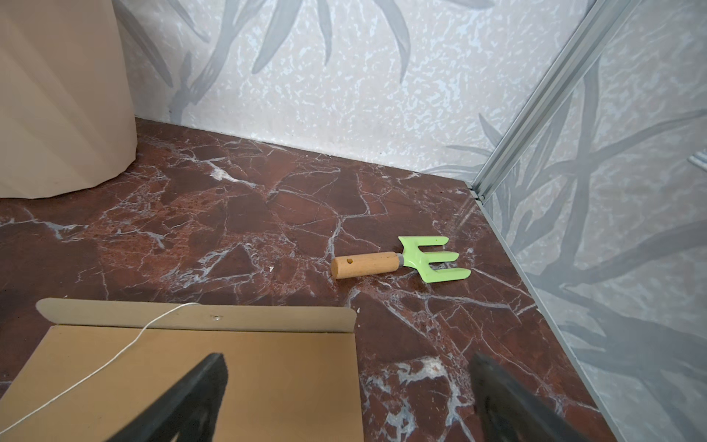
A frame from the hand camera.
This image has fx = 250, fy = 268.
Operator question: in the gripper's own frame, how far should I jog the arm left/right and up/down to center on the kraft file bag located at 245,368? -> Left: 8.3 cm / down: 10.2 cm.
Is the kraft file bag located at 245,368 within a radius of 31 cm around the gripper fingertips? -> Yes.
